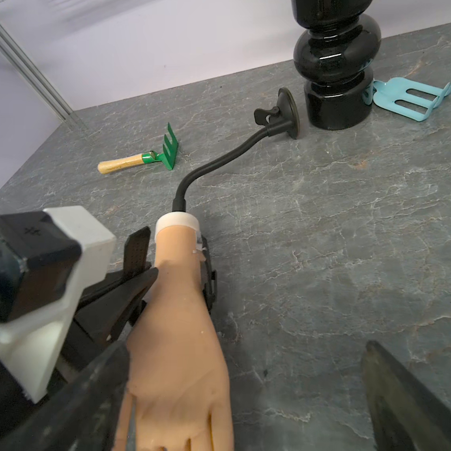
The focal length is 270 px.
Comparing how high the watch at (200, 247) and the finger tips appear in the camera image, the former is higher.
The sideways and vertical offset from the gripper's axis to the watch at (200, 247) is 45mm left and 68mm down.
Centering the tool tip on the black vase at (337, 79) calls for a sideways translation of 112mm right.
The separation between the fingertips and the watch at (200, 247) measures 184mm.
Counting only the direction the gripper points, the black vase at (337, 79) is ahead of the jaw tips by 291mm.
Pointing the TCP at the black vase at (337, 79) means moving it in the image up.
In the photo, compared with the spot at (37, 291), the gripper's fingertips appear lower.
